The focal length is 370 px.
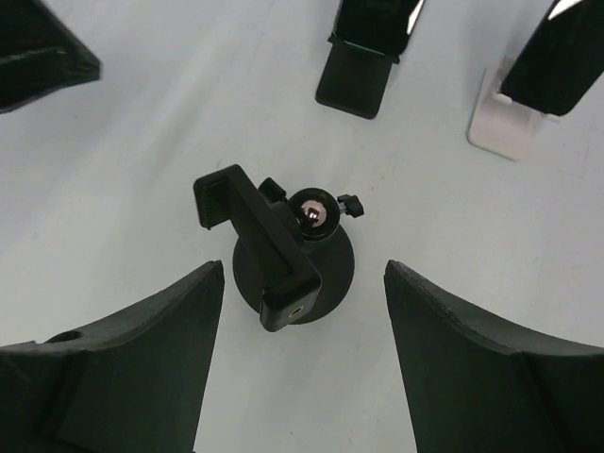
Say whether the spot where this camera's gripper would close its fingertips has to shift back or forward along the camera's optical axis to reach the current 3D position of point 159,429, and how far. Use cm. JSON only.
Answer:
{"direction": "back", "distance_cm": 6.3}

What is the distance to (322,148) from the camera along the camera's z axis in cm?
38.1

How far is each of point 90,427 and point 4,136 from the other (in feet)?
1.339

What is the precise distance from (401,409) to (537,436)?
30.5cm

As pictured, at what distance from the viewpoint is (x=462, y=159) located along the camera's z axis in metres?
0.392

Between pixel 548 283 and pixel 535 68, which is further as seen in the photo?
pixel 548 283

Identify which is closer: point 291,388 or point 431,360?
point 431,360

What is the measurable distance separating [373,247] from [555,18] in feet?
0.819

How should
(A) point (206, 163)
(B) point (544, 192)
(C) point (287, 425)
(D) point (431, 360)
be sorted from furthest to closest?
(B) point (544, 192) > (A) point (206, 163) > (C) point (287, 425) > (D) point (431, 360)

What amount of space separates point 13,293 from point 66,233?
67mm

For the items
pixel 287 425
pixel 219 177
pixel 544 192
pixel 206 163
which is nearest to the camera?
pixel 219 177

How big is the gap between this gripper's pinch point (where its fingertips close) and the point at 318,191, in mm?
48

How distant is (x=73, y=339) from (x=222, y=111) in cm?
34.1

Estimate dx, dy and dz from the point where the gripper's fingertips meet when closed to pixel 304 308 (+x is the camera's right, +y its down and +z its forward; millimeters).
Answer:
(0, 17, 8)

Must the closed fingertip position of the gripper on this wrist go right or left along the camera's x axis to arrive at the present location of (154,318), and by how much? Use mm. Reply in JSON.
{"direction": "left", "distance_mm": 36}

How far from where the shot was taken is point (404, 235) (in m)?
0.366

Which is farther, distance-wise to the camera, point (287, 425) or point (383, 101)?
point (383, 101)

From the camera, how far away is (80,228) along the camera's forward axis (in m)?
0.341

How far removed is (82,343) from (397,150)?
0.362 meters

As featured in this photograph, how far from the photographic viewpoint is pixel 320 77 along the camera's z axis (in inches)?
15.75

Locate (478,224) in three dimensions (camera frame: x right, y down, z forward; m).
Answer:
(0.176, -0.006, 0.376)

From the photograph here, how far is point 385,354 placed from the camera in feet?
1.110

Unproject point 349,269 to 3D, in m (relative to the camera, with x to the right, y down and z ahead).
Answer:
(0.040, 0.037, 0.344)

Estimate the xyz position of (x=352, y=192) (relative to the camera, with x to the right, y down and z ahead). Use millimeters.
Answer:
(46, -37, 372)

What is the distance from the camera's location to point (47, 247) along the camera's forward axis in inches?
13.17

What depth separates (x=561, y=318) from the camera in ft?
1.181

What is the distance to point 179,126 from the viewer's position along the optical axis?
0.373 metres
